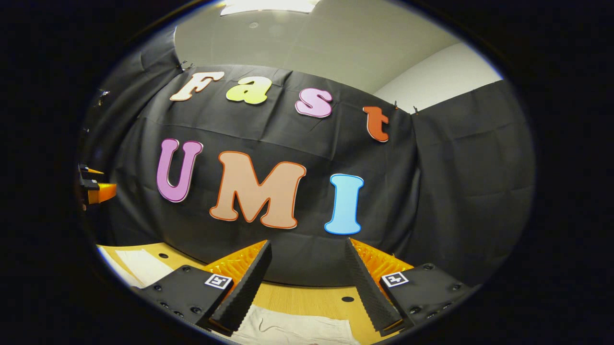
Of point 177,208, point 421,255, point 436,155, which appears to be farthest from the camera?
point 436,155

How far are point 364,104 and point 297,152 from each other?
639mm

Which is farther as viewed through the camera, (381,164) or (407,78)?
(407,78)

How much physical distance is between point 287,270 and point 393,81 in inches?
133.09

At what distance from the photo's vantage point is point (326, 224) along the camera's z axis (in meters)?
0.613

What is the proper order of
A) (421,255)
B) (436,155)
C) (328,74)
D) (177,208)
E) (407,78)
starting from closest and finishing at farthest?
1. (177,208)
2. (421,255)
3. (436,155)
4. (407,78)
5. (328,74)

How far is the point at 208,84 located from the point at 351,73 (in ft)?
8.484

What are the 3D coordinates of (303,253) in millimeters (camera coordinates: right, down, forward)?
(-17, 363, 567)

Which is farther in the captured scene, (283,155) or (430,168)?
(430,168)

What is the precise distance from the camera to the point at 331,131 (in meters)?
0.730

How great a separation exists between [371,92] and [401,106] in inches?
48.77

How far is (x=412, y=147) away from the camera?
0.917m

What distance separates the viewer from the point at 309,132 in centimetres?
69.6

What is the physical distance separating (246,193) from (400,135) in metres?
1.033

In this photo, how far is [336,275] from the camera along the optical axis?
22.12 inches

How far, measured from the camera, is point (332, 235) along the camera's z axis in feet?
1.978

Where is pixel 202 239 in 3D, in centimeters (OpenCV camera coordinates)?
(-47.4, 32.2, 51.9)

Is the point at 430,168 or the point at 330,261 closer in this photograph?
the point at 330,261

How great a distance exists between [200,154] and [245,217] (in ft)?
1.205

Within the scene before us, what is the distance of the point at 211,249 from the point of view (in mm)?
525

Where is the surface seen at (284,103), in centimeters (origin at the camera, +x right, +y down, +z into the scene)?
(-12.1, -43.1, 71.2)

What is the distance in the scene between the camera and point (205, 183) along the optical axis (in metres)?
0.552

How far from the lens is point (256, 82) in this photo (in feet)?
2.187
